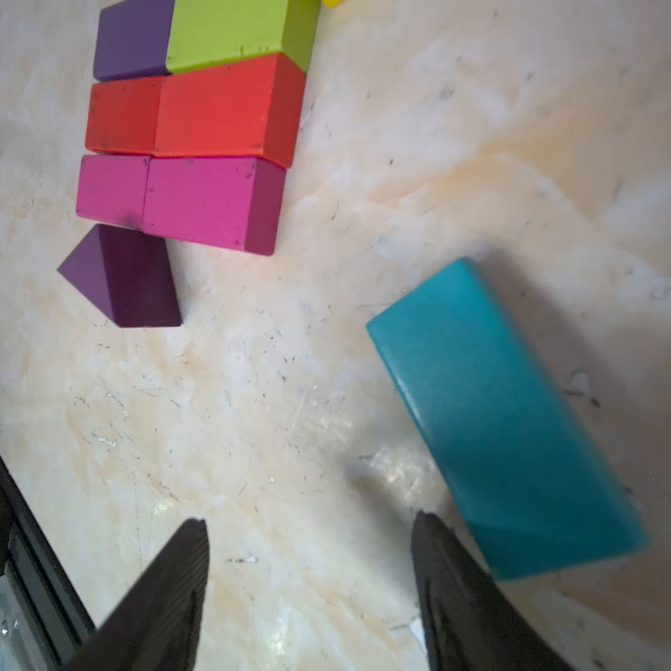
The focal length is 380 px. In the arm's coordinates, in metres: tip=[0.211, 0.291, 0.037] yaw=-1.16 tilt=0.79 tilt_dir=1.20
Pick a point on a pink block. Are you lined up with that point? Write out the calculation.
Pink block: pixel (211, 199)
Going straight down, the gripper lands at: (358, 502)
Gap right in the image ≈ -0.047 m
Gap up in the image ≈ 0.092 m
Image right, in the arm's axes = (cos(yaw), sin(yaw)) = (cos(-1.16), sin(-1.16)) = (0.399, -0.917)
Image up, in the arm's axes = (-sin(yaw), cos(yaw)) = (0.917, 0.399)
Move = gap right × image right + gap up × image up = -0.047 × (0.399, -0.917) + 0.092 × (0.917, 0.399) = (0.066, 0.080) m
New position = tip + move = (0.211, 0.291) + (0.066, 0.080) = (0.277, 0.371) m
Distance to move = √(0.066² + 0.080²) = 0.104 m
Lined up (within 0.02 m)? 0.104 ≥ 0.02, so no
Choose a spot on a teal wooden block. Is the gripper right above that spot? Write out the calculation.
Teal wooden block: pixel (550, 515)
Going straight down, the gripper lands at: (358, 502)
Gap right in the image ≈ 0.051 m
Gap up in the image ≈ 0.014 m, ignoring height (the point only appears below the landing spot because of the viewpoint)
Image right, in the arm's axes = (cos(yaw), sin(yaw)) = (cos(-1.16), sin(-1.16)) = (0.399, -0.917)
Image up, in the arm's axes = (-sin(yaw), cos(yaw)) = (0.917, 0.399)
Move = gap right × image right + gap up × image up = 0.051 × (0.399, -0.917) + 0.014 × (0.917, 0.399) = (0.033, -0.041) m
New position = tip + move = (0.211, 0.291) + (0.033, -0.041) = (0.244, 0.250) m
Distance to move = √(0.033² + (-0.041)²) = 0.053 m
Lined up (within 0.02 m)? 0.053 ≥ 0.02, so no
